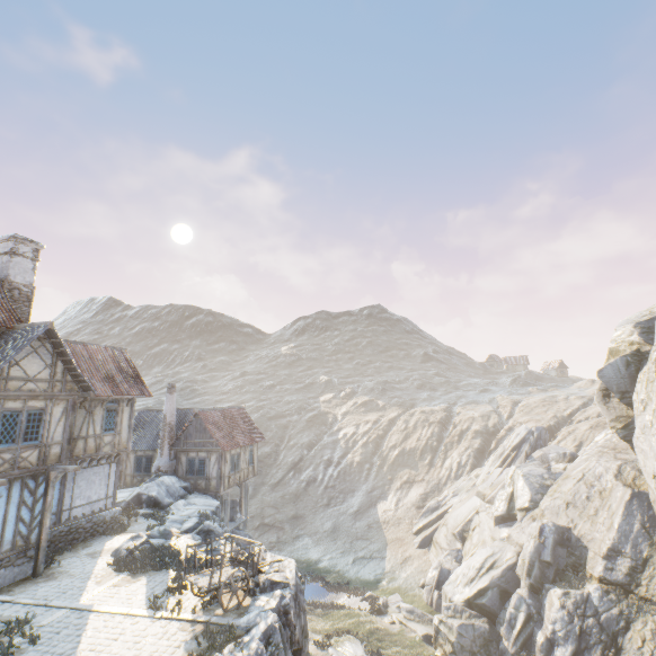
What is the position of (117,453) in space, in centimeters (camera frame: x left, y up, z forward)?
(1165, -701, 2080)

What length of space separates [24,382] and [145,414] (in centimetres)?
1875

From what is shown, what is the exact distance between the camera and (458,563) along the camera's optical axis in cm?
2990

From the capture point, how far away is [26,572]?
49.4 feet

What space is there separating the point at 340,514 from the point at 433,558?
45.0 feet

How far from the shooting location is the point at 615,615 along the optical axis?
17611mm

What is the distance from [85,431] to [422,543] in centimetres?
3226

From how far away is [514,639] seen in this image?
20.3 meters

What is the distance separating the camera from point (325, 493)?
4868cm

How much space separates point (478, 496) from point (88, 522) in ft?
104

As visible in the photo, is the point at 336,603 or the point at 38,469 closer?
the point at 38,469

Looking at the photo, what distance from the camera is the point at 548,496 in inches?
1051

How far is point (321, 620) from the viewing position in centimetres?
2657

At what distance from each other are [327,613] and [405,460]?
26.9 metres

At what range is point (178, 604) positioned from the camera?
40.8ft

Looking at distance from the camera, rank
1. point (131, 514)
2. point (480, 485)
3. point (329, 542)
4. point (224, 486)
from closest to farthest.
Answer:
point (131, 514), point (224, 486), point (480, 485), point (329, 542)

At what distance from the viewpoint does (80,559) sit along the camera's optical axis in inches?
650

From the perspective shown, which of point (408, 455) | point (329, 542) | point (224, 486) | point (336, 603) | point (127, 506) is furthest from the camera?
point (408, 455)

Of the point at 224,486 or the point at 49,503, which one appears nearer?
the point at 49,503

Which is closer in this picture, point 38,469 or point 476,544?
point 38,469

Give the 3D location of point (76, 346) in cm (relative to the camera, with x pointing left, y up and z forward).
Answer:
(1383, -103, 2048)

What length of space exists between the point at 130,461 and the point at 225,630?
934 inches

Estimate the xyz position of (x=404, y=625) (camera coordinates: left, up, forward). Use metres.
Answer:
(-5.42, -20.79, 25.72)
